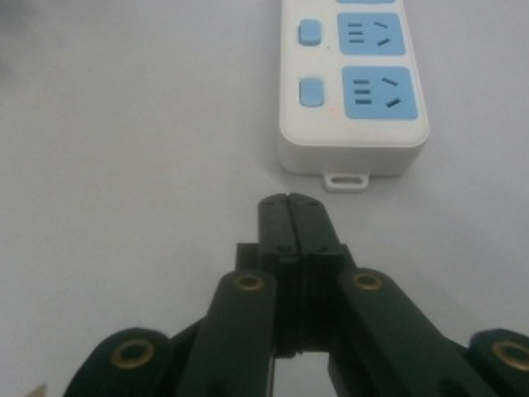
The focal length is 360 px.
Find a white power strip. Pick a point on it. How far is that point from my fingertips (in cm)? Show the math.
Where the fingertips would meet: pixel (284, 219), depth ≈ 11.2 cm
White power strip: pixel (354, 124), depth ≈ 17.0 cm
Forward = object depth − fingertip depth = 17.0 − 11.2 = 5.8 cm
Right of the fingertips ≈ 3.8 cm
Down from the fingertips ≈ -4.1 cm
Total distance = √(forward² + right² + down²) = √(5.8² + 3.8² + (-4.1)²) = 8.1 cm
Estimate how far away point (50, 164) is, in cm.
19.9
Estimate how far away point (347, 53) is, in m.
0.190
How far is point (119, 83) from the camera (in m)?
0.225
